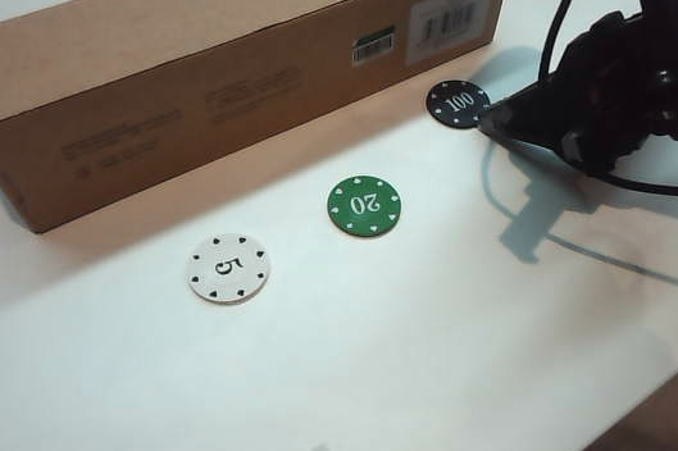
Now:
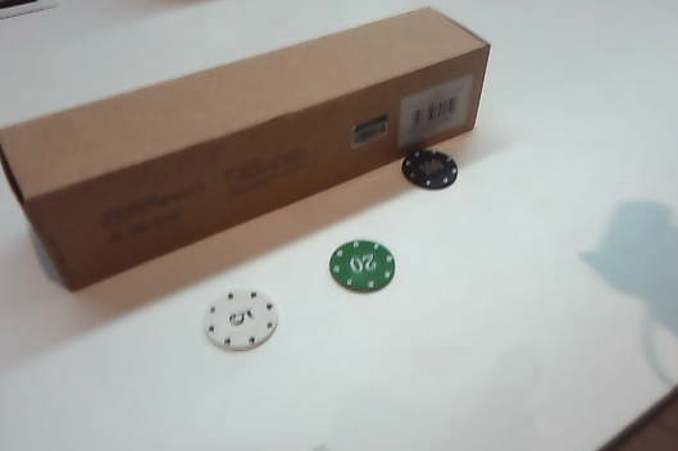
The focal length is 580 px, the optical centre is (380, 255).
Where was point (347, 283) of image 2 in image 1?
[347, 227]
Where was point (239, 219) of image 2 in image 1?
[224, 150]
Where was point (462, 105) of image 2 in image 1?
[480, 14]
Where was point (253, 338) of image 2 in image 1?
[242, 291]
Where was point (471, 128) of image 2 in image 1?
[489, 41]
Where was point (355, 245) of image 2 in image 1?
[357, 181]
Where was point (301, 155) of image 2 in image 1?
[295, 75]
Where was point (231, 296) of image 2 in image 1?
[217, 241]
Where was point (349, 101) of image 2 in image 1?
[350, 10]
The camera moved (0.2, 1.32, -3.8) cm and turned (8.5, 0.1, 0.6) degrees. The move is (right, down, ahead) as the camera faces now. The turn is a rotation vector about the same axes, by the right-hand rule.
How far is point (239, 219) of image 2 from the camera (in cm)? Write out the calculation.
In image 1: (224, 150)
Lens distortion: small
Corrected for the turn = (224, 150) rotated by (-8.5, -0.1, -0.6) degrees = (225, 239)
Parallax in y = 239 − 219 = 20 px
Pixels from centre = 239 − 255 = -16 px
Depth = (focal length × move down − pixels from centre × move ahead) ÷ parallax = (580 × 1.32 − (-16) × (-3.8)) ÷ 20 = (765.6 − 60.8) ÷ 20 = 704.8 ÷ 20 = 35.2 cm
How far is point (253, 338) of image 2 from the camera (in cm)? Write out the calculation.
In image 1: (242, 291)
Lens distortion: small
Corrected for the turn = (242, 291) rotated by (-8.5, -0.1, -0.6) degrees = (239, 380)
Parallax in y = 380 − 338 = 42 px
Pixels from centre = 380 − 255 = 125 px
Depth = (focal length × move down − pixels from centre × move ahead) ÷ parallax = (580 × 1.32 − 125 × (-3.8)) ÷ 42 = (765.6 − (-475)) ÷ 42 = 1240.6 ÷ 42 = 29.5 cm
